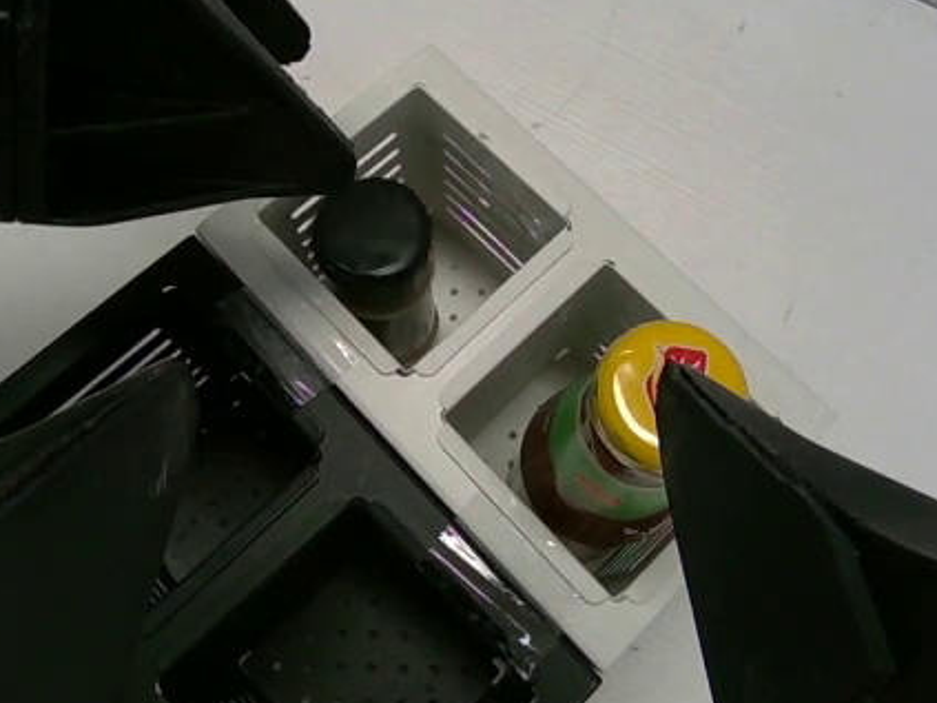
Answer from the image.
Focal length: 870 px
1. How far does the hand have to reach forward to get level with the yellow cap at (630,369)?
2.2 centimetres
2. how much distance between gripper fingers and the black-lidded jar at (375,251)
13.7 centimetres
3. Tell me the along-axis distance from the gripper's tips to the black compartmented rack at (335,653).
2.2 centimetres
4. In which lateral direction, left or right, does the yellow cap at (630,369) sit relative to the gripper?
right
5. In the left-right direction, how far is the black compartmented rack at (335,653) from the fingers?
left 4.4 centimetres
